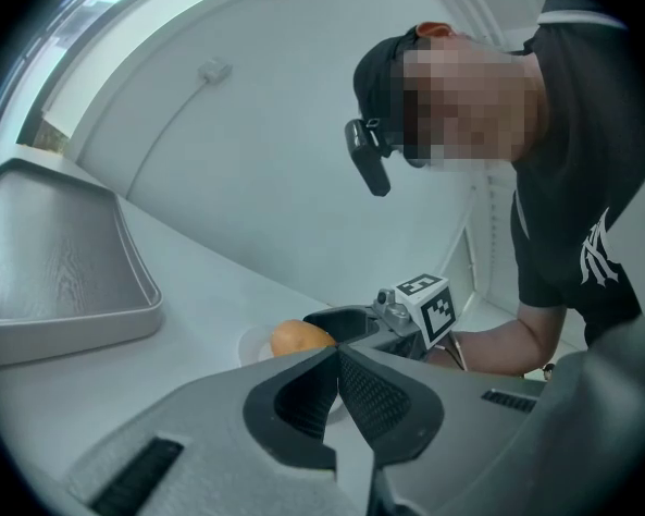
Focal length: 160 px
Input: Which one is closer up, the spot at (272,184) or the spot at (357,204)? Answer in a sentence.
Output: Pretty sure it's the spot at (272,184).
Input: Tell me the distance from the viewpoint to the spot at (334,221). Tell me briefly.
Output: Roughly 706 millimetres.
Input: what depth is the spot at (410,290) at
Tell me briefly.
Output: Close to 186 millimetres.
Input: Can you tell how far the spot at (412,240) is from the camera? Tell me briefly.
Output: 1027 millimetres.
Input: Kindly provide the distance between the spot at (272,184) and the spot at (326,246). Tell me briefly.
Output: roughly 342 millimetres
Input: How far would I have to move to get from the spot at (410,290) to the spot at (357,204) in a straight line? Answer in a sentence.
Output: That's roughly 621 millimetres.
Input: Quick one: depth of the spot at (326,246)? Tell me briefly.
Output: Estimated at 729 millimetres.
